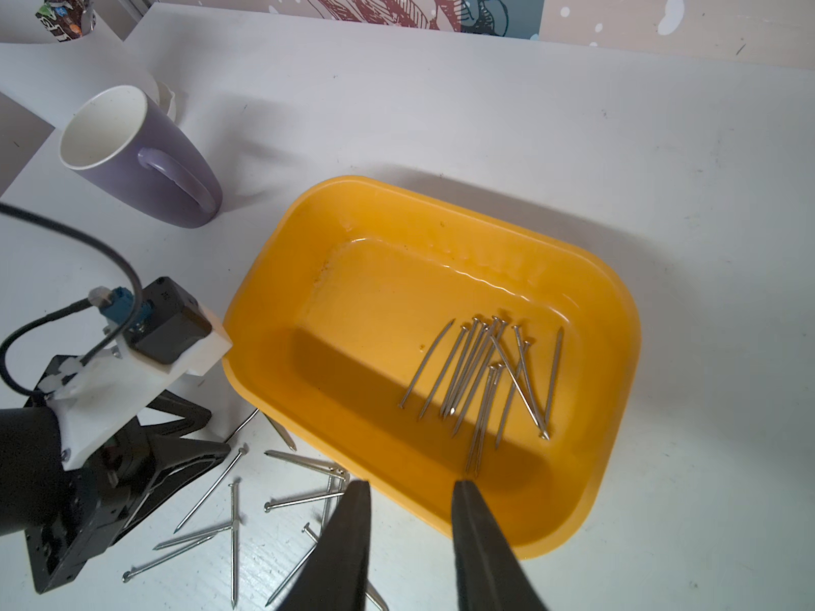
What's the range from the camera to the nail at pixel (453, 319)? roughly 10.6in
In the wrist camera, up or down from the end effector centerline, how far is the purple mug at pixel (127, 149)? up 2.7in
How far left or right of the fingertips is the nail at pixel (453, 319)? right 1.3in
To center the gripper on the purple mug at pixel (127, 149), go left or right? left
In gripper-forward terms, how far away is the purple mug at pixel (127, 149) from the tips? roughly 8.5in
